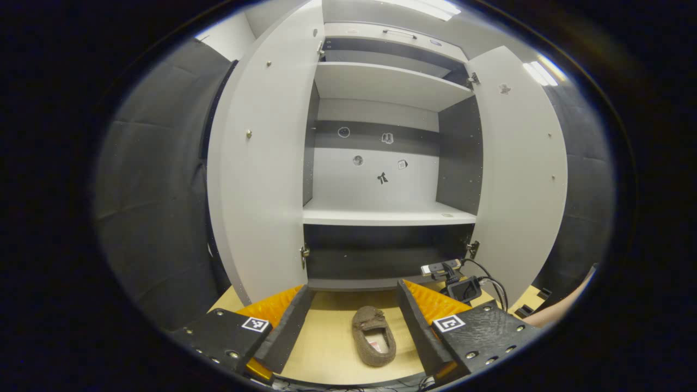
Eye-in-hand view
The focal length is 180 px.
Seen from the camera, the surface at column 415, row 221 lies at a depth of 36.7 cm.
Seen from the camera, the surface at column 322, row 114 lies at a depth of 52.7 cm.
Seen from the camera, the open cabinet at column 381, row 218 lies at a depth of 37.6 cm.
